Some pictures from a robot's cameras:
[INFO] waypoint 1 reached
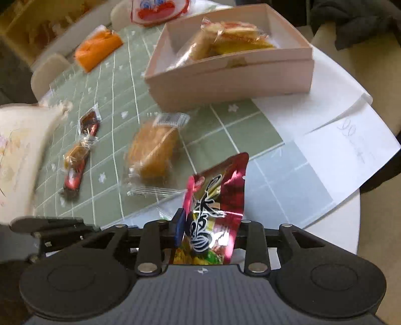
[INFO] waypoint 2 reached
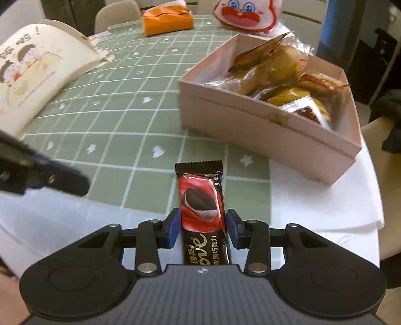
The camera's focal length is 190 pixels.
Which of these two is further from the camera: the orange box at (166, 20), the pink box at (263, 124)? the orange box
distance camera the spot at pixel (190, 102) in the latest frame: 19.0 centimetres
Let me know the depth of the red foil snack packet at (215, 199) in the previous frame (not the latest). 10.9 centimetres
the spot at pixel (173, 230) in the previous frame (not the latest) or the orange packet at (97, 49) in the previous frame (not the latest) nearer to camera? the spot at pixel (173, 230) in the previous frame (not the latest)
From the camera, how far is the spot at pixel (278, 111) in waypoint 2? 15.3 centimetres
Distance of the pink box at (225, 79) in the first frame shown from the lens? 19.5 centimetres
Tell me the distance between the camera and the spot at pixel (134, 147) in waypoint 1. 20.1 centimetres
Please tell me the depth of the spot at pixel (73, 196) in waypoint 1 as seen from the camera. 24.0 centimetres
